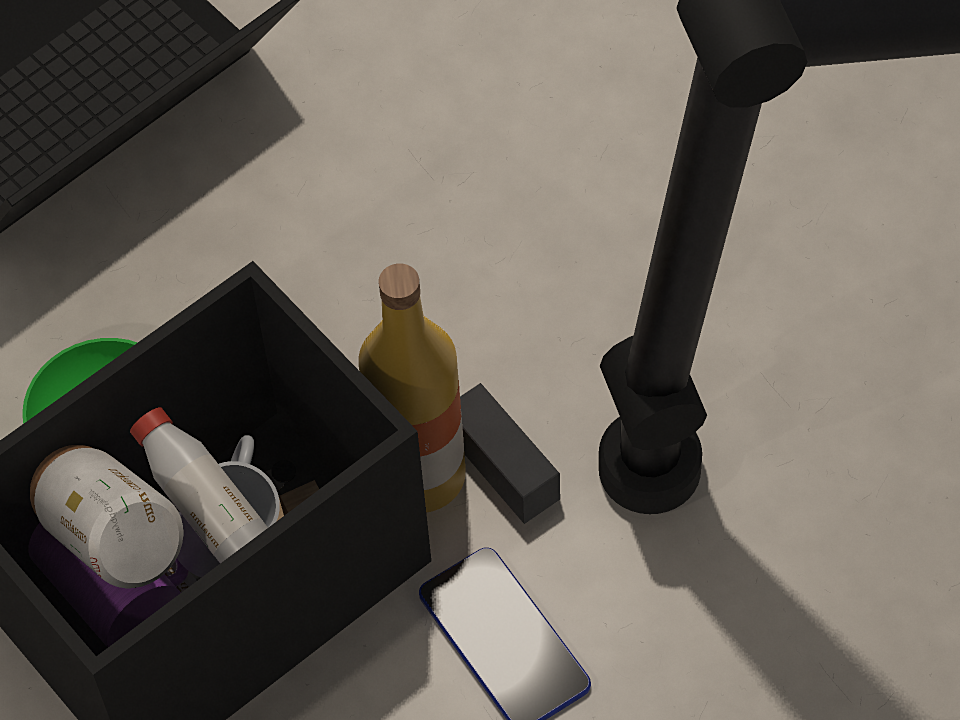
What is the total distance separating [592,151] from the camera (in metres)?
2.469

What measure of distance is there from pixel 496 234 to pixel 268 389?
26.3 cm

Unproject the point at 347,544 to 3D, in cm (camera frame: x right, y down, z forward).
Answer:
(-10.1, 14.1, 213.7)

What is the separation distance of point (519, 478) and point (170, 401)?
0.287 metres

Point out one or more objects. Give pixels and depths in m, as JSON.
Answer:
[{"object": "phone", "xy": [504, 638], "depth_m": 2.227}, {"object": "block", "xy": [507, 456], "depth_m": 2.265}]

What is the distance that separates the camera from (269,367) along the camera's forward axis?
227.5 centimetres

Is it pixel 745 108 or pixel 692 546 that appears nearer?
pixel 745 108

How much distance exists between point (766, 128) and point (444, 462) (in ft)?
1.537

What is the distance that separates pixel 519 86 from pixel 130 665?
0.732m

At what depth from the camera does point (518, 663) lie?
2.216 metres

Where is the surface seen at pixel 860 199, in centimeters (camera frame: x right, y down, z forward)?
(33.1, -14.0, 243.5)

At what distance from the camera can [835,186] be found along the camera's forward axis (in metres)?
2.442

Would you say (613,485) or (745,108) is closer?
(745,108)

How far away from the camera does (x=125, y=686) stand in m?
2.041

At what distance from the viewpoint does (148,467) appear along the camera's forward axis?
2.255 m

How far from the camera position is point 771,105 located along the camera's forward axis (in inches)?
97.95

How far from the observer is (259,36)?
2.452m

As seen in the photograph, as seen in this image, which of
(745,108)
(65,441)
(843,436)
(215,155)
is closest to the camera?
(745,108)
